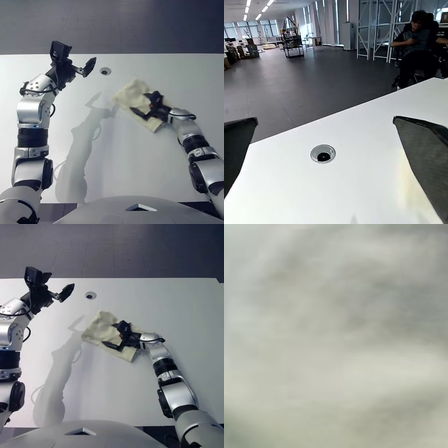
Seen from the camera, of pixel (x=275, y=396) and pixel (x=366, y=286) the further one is pixel (x=366, y=286).
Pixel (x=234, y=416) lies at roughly 75 mm from the camera.
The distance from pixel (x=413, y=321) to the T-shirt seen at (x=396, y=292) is 13 mm.
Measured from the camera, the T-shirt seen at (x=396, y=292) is 101 mm away.
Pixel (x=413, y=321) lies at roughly 97 mm from the camera.
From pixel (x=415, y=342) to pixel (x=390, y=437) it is 35 mm.
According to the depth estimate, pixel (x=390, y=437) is 75 mm from the camera.
